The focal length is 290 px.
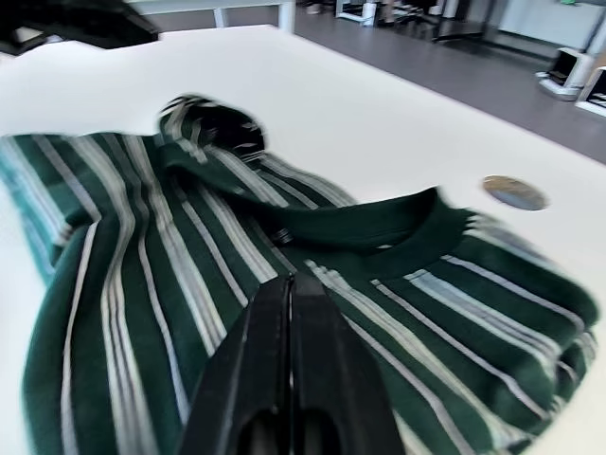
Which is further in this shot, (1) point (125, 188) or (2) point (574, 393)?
(1) point (125, 188)

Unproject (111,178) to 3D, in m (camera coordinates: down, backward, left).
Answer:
(-0.041, -0.173, 0.114)

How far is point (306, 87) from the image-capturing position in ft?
1.362

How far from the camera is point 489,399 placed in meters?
0.108

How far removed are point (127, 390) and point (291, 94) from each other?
1.293ft

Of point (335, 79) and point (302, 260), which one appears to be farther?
point (335, 79)

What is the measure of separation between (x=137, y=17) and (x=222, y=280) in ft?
0.590

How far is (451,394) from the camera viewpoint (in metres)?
0.109

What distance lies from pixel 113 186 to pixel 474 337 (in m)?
0.206

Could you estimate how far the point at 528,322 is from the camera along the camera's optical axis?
4.98 inches

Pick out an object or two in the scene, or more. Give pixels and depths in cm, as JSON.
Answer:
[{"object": "striped cloth", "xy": [152, 284], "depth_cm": 14.4}]

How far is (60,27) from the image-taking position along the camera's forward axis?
178 mm

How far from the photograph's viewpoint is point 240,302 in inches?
5.37

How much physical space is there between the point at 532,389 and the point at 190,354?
0.135 m

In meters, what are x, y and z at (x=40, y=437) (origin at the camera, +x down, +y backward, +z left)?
(0.065, -0.096, 0.090)

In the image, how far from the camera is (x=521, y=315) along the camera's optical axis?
0.130 metres

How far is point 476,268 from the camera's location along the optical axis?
0.496 ft

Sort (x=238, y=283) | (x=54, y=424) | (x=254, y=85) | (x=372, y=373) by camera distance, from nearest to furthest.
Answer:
1. (x=372, y=373)
2. (x=54, y=424)
3. (x=238, y=283)
4. (x=254, y=85)
